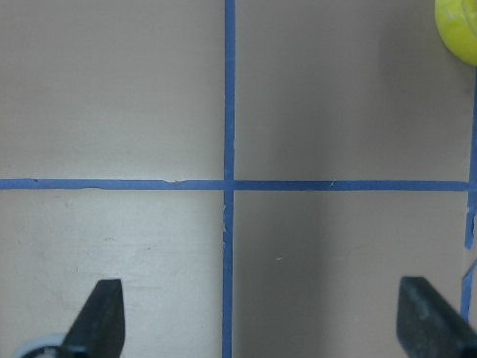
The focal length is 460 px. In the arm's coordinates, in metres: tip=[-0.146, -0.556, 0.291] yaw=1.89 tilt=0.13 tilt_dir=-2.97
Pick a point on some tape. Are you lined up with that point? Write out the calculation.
Tape: at (468, 32)
Where the gripper would land: (240, 194)
Gap right in the picture: about 0.195 m
Gap up in the picture: about 0.140 m
Picture right, in the arm's axes = (cos(yaw), sin(yaw)) = (cos(1.89), sin(1.89)) = (-0.314, 0.949)
Picture up, in the arm's axes = (-sin(yaw), cos(yaw)) = (-0.949, -0.314)
Move = gap right * picture right + gap up * picture up = 0.195 * (-0.314, 0.949) + 0.140 * (-0.949, -0.314) = (-0.194, 0.141) m
Target = tip + move = (-0.146, -0.556) + (-0.194, 0.141) = (-0.340, -0.415) m
Distance to move = sqrt((-0.194)^2 + 0.141^2) = 0.240 m
Lined up (within 0.02 m)? 0.240 >= 0.02, so no
